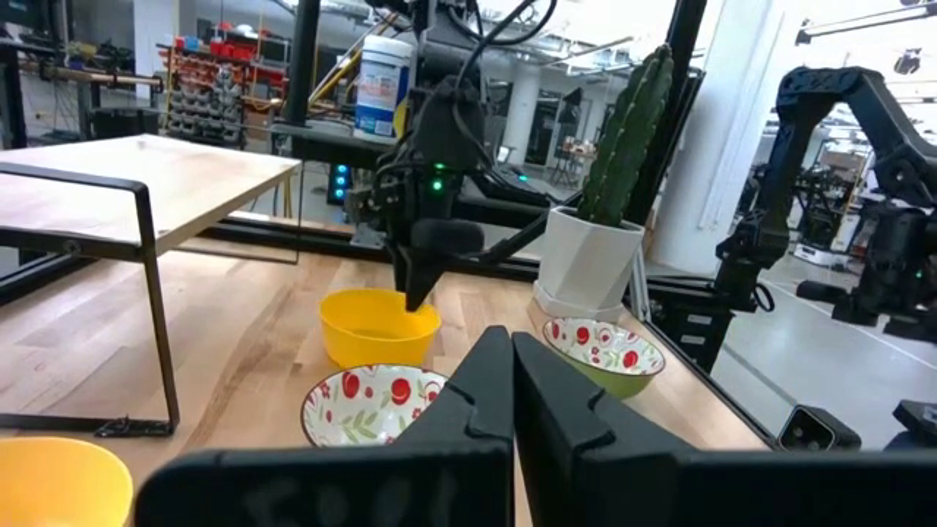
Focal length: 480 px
1. Quick check: fingertips to the yellow bowl at 66,483, along the approach axis, how far (millimeters)? A rough figure will do.
86
2. What is the lateral distance, with direction, from the gripper tips to the yellow bowl at 66,483 (millimeters)? A rough figure will do.
left: 213
3. For alignment with the yellow bowl at 66,483, how much vertical motion in the tool frame does the gripper need (millimeters)? A rough figure will do.
down: 126
